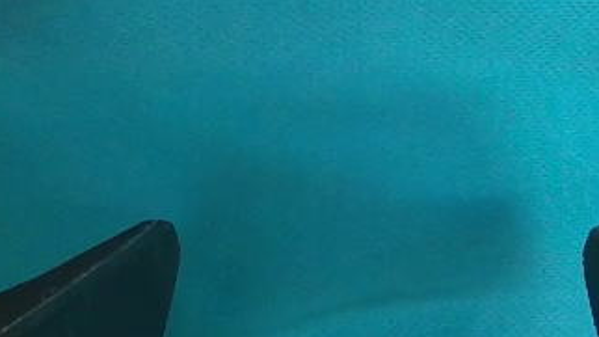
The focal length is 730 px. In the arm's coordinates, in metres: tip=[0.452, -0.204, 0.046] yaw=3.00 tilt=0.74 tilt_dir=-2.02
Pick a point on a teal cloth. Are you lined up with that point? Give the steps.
Teal cloth: pixel (386, 123)
Spot straight below the gripper: (357, 221)
Offset right in the picture: about 0.006 m
Offset up in the picture: about 0.022 m
Picture right, in the arm's axes = (cos(yaw), sin(yaw)) = (cos(3.00), sin(3.00)) = (-0.990, 0.141)
Picture up, in the arm's axes = (-sin(yaw), cos(yaw)) = (-0.141, -0.990)
Move = offset right * picture right + offset up * picture up = 0.006 * (-0.990, 0.141) + 0.022 * (-0.141, -0.990) = (-0.009, -0.021) m
Target = tip + move = (0.452, -0.204) + (-0.009, -0.021) = (0.443, -0.225) m
Length of the move = sqrt((-0.009)^2 + (-0.021)^2) = 0.023 m
Lined up (within 0.02 m)? 0.023 >= 0.02, so no
